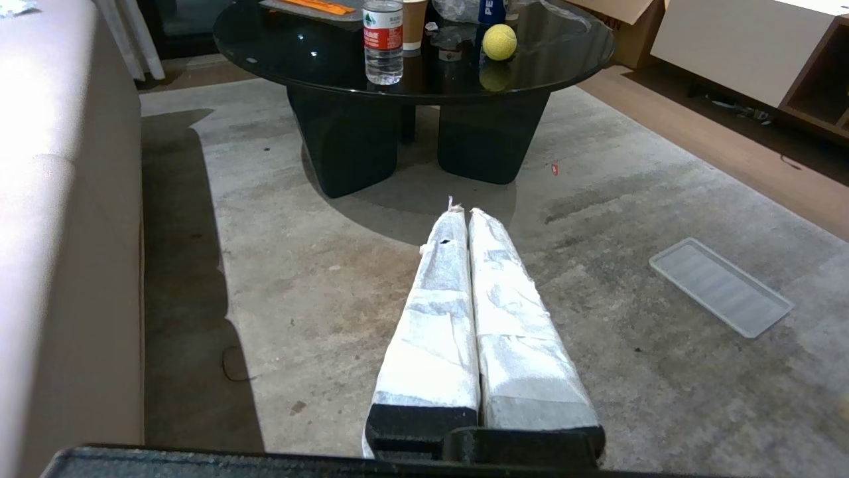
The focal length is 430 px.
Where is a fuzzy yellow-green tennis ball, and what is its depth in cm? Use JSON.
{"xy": [499, 37], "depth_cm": 81.3}
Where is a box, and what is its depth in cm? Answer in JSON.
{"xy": [638, 28], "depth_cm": 195.2}
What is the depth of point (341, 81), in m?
0.761
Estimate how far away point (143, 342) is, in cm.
67.9
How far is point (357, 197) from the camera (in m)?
1.218
